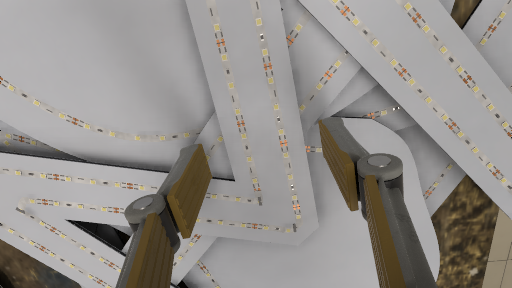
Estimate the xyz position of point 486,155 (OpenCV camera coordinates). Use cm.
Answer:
(15.3, 0.8, 20.4)

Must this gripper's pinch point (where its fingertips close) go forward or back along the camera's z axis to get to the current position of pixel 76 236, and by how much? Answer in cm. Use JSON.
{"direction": "forward", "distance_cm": 6.0}

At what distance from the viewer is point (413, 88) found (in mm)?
187

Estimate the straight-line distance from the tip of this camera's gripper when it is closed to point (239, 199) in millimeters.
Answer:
56

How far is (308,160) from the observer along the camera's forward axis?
0.724ft

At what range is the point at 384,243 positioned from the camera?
0.276 ft

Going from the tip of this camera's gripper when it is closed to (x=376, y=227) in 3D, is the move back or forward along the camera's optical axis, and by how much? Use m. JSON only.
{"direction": "back", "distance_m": 0.081}

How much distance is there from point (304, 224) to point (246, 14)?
0.148 metres

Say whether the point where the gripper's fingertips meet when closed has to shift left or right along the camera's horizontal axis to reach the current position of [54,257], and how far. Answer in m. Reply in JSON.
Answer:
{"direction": "left", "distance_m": 0.161}

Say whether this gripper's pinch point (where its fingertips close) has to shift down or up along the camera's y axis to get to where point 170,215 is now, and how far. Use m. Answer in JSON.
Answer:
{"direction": "down", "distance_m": 0.023}

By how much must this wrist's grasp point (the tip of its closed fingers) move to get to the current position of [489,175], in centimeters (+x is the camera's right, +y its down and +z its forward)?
(15.5, 1.1, 3.8)

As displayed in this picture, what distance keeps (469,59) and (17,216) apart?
12.62 inches

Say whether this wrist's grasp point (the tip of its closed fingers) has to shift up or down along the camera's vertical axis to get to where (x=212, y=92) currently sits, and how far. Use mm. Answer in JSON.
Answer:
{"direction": "up", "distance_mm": 42}

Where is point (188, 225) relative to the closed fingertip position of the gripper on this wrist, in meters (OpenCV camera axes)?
(-0.036, 0.028, -0.028)

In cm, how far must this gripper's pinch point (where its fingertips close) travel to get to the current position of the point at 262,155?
3.3

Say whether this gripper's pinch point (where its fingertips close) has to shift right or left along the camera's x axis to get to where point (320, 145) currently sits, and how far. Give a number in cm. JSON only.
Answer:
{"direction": "right", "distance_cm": 4.1}

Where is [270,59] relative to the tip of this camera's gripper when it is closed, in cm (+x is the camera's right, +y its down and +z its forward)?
(0.5, -6.0, 0.9)

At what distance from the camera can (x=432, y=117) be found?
194mm

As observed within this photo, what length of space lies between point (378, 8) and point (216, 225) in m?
0.176

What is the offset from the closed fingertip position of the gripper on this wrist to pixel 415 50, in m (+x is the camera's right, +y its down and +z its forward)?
(0.089, -0.065, 0.007)
